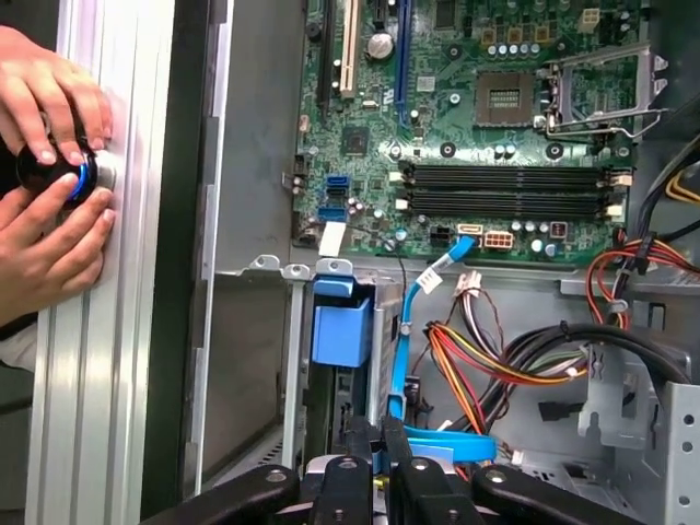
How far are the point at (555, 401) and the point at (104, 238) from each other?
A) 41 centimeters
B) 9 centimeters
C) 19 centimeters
A
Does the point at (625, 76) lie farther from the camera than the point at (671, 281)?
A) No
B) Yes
B
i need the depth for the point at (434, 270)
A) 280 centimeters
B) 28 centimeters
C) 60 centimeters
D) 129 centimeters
B
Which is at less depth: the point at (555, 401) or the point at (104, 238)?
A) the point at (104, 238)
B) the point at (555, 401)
B
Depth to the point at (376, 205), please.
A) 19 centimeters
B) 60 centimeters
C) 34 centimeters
C
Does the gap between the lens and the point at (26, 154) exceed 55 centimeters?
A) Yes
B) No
B
